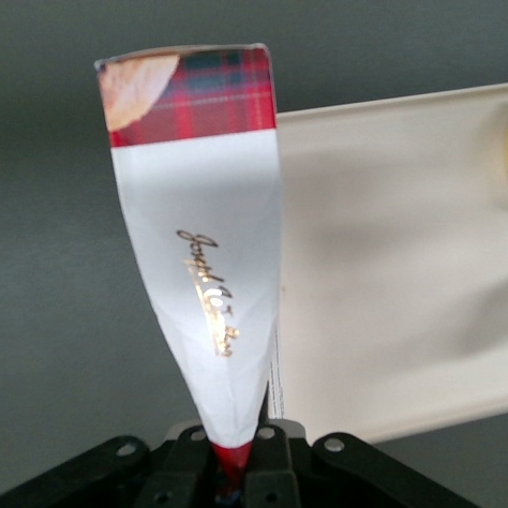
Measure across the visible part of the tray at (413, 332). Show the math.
True size ~ 27.9 cm
Edge pixels: (444, 93), (444, 426)
Apparent size = 426 - 93 = 333 px
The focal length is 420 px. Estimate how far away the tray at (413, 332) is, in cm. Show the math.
Depth = focal length * true size / apparent size = 420 * 27.9 / 333 = 35.2 cm
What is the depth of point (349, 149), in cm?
32.2
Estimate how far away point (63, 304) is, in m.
0.31
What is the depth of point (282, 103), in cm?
31.5
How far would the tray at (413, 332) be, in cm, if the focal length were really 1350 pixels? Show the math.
Depth = focal length * true size / apparent size = 1350 * 27.9 / 333 = 113.1 cm
